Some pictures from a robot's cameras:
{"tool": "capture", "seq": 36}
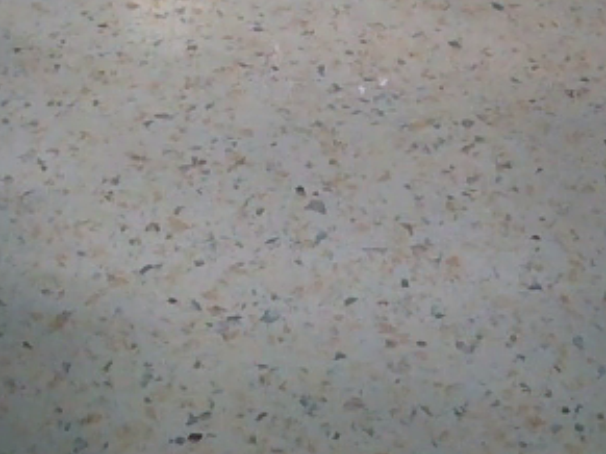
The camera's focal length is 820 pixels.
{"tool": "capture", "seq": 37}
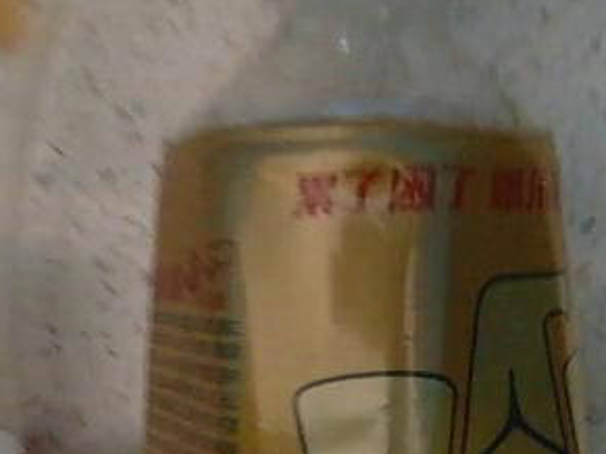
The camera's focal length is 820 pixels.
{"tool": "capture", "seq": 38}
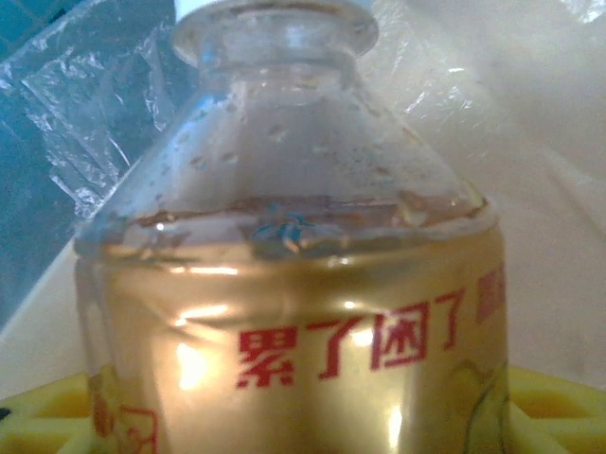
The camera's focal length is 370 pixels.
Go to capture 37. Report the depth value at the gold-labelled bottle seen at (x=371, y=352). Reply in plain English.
Roughly 10.1 cm from the viewpoint.
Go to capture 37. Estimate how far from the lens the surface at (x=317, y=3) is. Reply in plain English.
Depth: 12.4 cm.
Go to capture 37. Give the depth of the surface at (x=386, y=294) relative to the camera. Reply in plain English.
Its depth is about 10.2 cm.
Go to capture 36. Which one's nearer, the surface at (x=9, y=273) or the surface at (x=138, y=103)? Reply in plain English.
the surface at (x=9, y=273)
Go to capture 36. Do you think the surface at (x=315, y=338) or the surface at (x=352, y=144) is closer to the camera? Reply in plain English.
The closer one is the surface at (x=315, y=338).
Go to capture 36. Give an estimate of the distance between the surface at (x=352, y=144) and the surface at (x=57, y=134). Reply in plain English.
roughly 8.4 cm
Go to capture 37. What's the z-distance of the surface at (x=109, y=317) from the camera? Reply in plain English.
I'd estimate 17.9 cm.
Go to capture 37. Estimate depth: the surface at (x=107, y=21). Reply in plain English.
That's 17.8 cm.
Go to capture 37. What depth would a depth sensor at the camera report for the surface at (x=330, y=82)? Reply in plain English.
The depth is 11.5 cm.
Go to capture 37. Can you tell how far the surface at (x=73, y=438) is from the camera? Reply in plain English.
It's roughly 18.1 cm from the lens.
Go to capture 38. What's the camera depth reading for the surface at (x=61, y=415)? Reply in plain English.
About 6.6 cm.
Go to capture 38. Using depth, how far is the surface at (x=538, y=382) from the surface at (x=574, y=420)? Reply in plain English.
roughly 1.2 cm
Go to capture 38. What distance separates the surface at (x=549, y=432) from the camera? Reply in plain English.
About 5.6 cm.
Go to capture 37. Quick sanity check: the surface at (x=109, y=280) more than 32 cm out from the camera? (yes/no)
no
